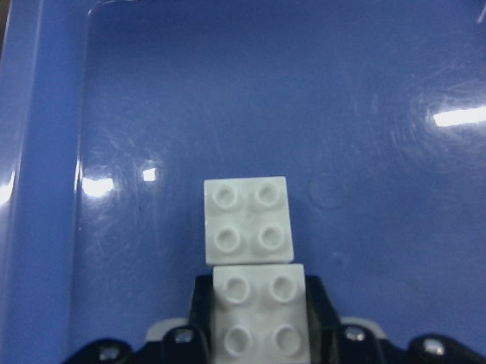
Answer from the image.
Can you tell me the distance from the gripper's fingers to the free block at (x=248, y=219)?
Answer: around 0.035 meters
